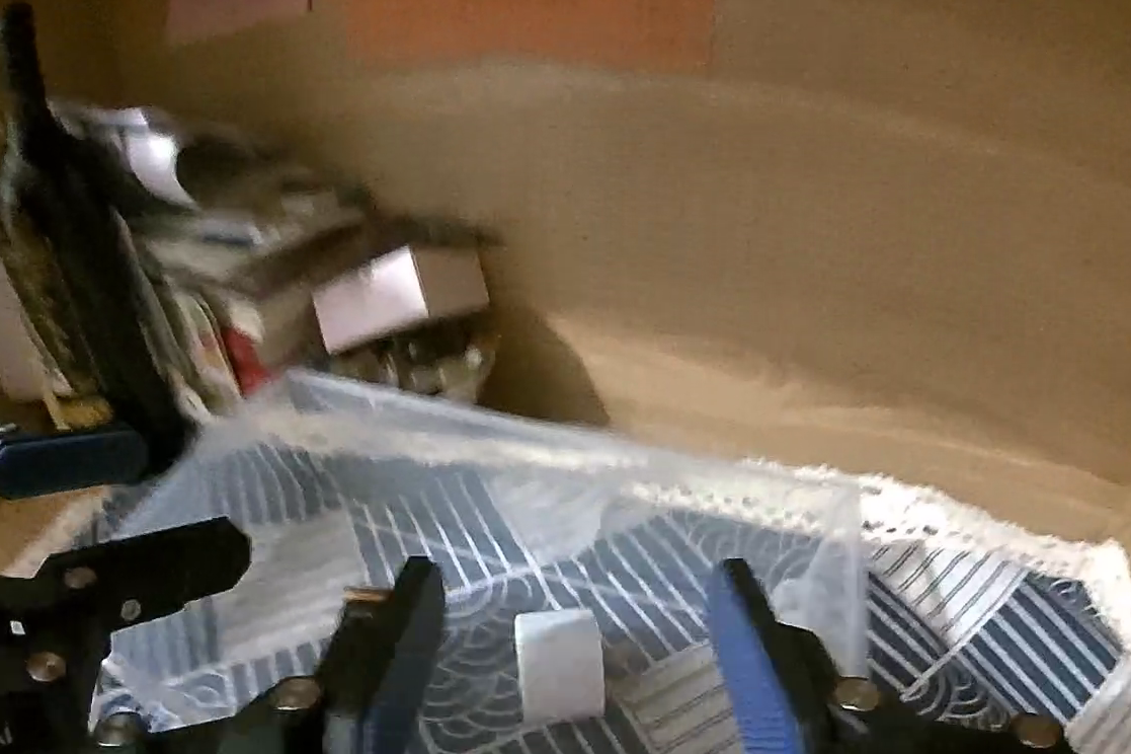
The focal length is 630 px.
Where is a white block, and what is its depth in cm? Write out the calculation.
Position in the image: (558, 662)
Edges: (517, 670), (603, 664)
Size in pixels = sqrt((603 - 517)^2 + (670 - 664)^2) = 86 px
Physical size: about 3.0 cm
Depth = focal length * physical size / size in pixels = 630 * 3.0 / 86 = 22.0 cm
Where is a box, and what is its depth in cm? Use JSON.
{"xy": [550, 480], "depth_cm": 30.4}
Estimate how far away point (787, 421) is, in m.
0.334
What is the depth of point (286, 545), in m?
0.275
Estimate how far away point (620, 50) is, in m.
0.254
